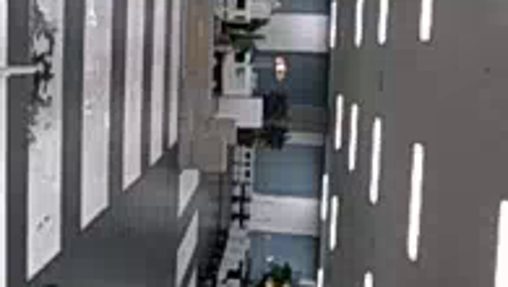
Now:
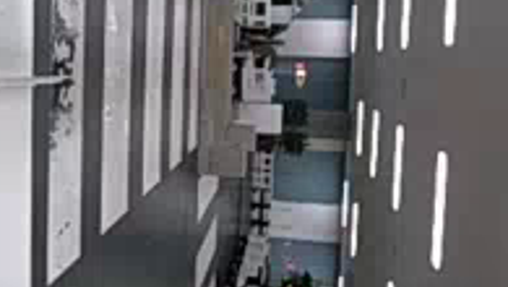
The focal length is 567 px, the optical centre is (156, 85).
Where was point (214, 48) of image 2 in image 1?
[195, 42]
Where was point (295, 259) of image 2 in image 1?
[275, 252]
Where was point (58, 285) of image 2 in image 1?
[38, 279]
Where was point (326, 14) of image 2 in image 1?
[306, 9]
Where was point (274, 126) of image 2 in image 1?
[255, 120]
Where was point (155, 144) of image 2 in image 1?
[135, 137]
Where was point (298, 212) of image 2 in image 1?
[278, 206]
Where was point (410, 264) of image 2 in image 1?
[387, 256]
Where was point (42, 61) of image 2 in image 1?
[18, 52]
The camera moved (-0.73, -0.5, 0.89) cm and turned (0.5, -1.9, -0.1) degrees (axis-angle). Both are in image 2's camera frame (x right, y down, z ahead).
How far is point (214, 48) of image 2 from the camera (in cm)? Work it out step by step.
Match in image 1: (195, 42)
Lens distortion: small
With the camera's turn undone = (195, 42) rotated by (-0.5, 1.9, 0.1) degrees = (214, 47)
Parallax in y = 47 - 48 = -1 px, too small to triangulate
Depth ≈ 714.3 cm
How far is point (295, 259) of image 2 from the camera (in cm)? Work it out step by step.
Match in image 1: (275, 252)
Lens distortion: small
With the camera's turn undone = (275, 252) rotated by (-0.5, 1.9, 0.1) degrees = (295, 259)
Parallax in x = 295 - 295 = 0 px, too small to triangulate
Depth ≈ 1453.8 cm
